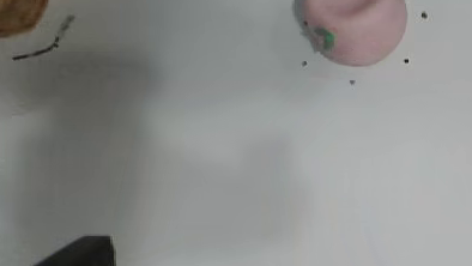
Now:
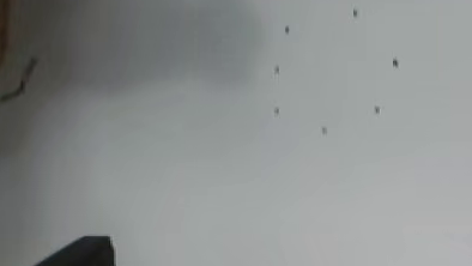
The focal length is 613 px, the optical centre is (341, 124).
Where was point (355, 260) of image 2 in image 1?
[383, 213]
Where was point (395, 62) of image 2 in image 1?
[424, 15]
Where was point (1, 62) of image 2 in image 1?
[39, 18]
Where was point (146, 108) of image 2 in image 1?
[175, 60]
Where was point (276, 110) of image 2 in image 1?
[303, 63]
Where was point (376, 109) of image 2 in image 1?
[405, 61]
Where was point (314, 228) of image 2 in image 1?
[340, 179]
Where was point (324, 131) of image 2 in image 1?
[351, 83]
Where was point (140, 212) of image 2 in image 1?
[160, 161]
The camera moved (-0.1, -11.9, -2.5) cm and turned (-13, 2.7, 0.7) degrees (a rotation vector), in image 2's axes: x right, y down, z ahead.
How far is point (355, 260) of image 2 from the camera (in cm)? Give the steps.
Match in image 1: (383, 213)
Lens distortion: small
With the camera's turn undone = (383, 213) rotated by (13, -2.7, -0.7) degrees = (354, 73)
Shift in y = 73 - 260 = -187 px
Pixels from centre = 73 - 124 = -51 px
Depth = (focal length * move down - pixels from centre * move ahead) / shift = (613 * (-11.9) - (-51) * (-2.5)) / (-187) = (-7294.7 - 127.5) / (-187) = -7422.2 / (-187) = 39.7 cm
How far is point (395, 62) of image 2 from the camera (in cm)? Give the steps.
Match in image 1: (424, 15)
Lens distortion: small
With the camera's turn undone = (424, 15) rotated by (13, -2.7, -0.7) degrees = (397, -137)
Shift in y = -137 - 62 = -199 px
Pixels from centre = -137 - 124 = -261 px
Depth = (focal length * move down - pixels from centre * move ahead) / shift = (613 * (-11.9) - (-261) * (-2.5)) / (-199) = (-7294.7 - 652.5) / (-199) = -7947.2 / (-199) = 39.9 cm
